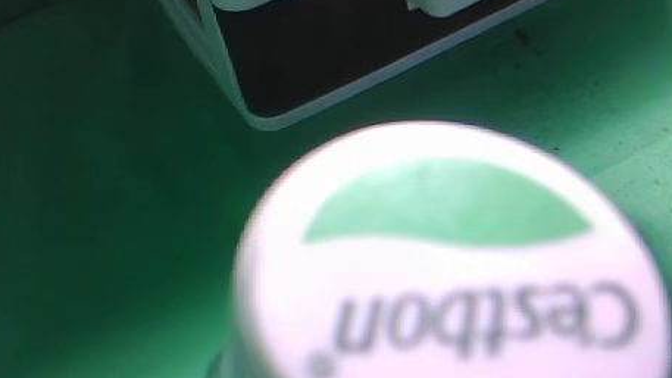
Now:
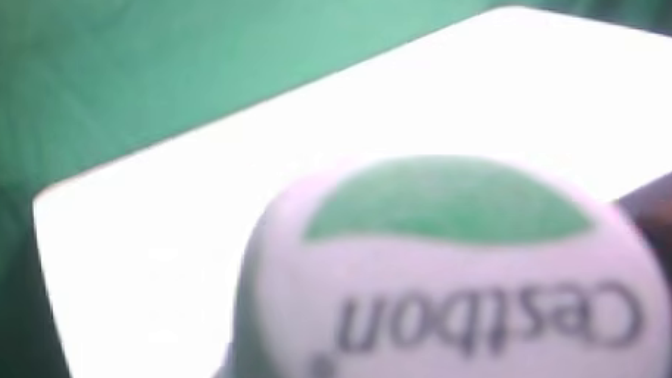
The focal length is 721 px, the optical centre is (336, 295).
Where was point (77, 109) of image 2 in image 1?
out of view
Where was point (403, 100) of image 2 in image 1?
out of view
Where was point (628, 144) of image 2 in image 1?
out of view
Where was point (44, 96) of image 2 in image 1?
out of view
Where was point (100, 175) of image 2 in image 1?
out of view
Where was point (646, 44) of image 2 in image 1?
out of view
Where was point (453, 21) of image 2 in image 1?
out of view
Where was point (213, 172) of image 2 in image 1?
out of view
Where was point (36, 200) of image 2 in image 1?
out of view
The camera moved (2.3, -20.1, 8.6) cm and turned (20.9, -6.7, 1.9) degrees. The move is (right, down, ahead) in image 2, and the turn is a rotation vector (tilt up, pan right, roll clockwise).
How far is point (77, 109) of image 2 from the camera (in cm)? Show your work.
Match in image 1: out of view, so can't triangulate
Depth by eye ≈ 41.0 cm
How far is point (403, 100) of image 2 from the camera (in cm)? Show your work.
Match in image 1: out of view, so can't triangulate
Depth by eye ≈ 41.4 cm
